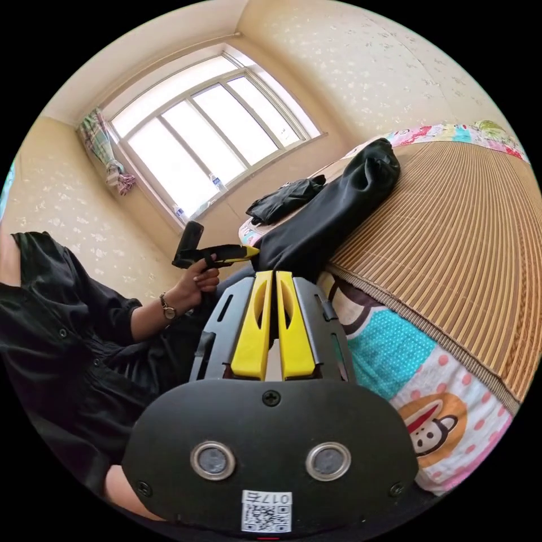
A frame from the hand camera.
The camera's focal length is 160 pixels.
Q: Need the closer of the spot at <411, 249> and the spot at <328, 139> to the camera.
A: The spot at <411, 249>
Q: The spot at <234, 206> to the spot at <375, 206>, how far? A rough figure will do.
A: 5 feet
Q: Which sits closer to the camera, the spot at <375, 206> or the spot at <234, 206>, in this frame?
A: The spot at <375, 206>
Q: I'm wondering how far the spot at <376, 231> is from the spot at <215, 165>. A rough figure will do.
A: 6 feet
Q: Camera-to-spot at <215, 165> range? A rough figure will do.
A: 4 feet
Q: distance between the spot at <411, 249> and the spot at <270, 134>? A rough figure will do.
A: 6 feet
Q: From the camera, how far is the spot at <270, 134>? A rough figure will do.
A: 4 feet
